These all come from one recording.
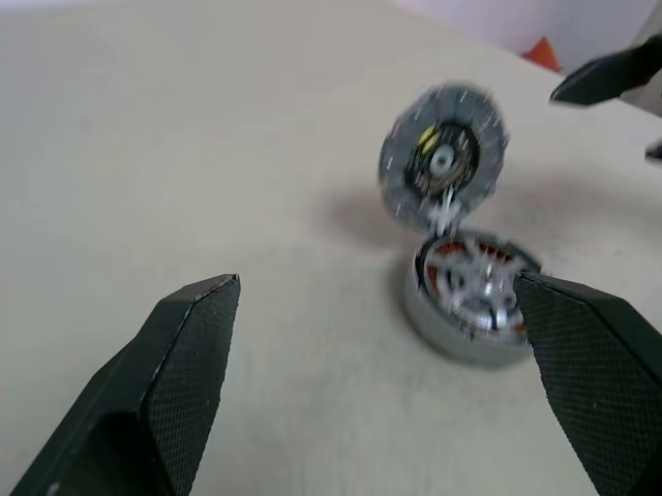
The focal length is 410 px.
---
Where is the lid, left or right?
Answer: Right
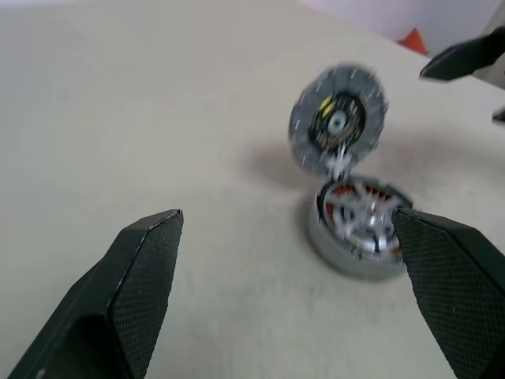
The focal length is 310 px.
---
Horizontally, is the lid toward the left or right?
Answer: Right
